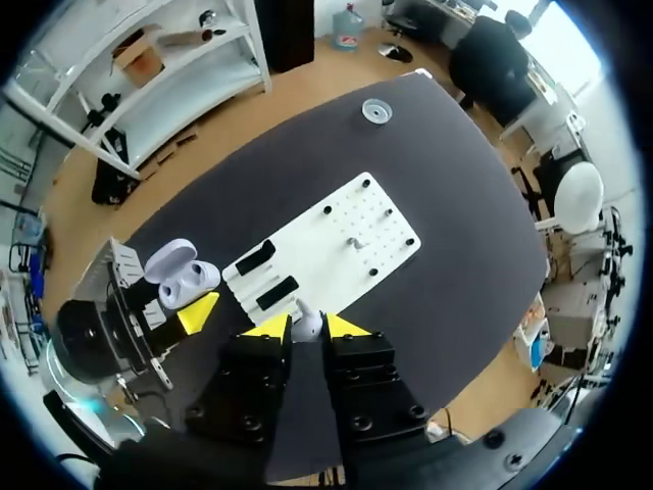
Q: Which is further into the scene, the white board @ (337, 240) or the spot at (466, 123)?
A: The spot at (466, 123).
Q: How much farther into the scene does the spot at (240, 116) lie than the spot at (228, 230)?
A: About 88.3 cm.
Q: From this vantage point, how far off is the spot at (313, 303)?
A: About 31.9 cm.
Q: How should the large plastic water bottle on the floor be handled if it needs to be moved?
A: It should be kept upright and lifted with both hands, as it may be heavy if full.
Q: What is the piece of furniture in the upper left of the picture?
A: It is a white shelving unit with several items on it.
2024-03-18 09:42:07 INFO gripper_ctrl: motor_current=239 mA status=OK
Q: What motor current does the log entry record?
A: The log entry records a motor current of 239 mA.
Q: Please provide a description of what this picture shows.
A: A robotic gripper with yellow-tipped fingers is positioned over a dark table holding a white board with pegs, an open earbud case and a small round object, with shelves and desks in the surrounding room.
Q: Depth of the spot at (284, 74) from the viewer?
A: About 128.6 cm.
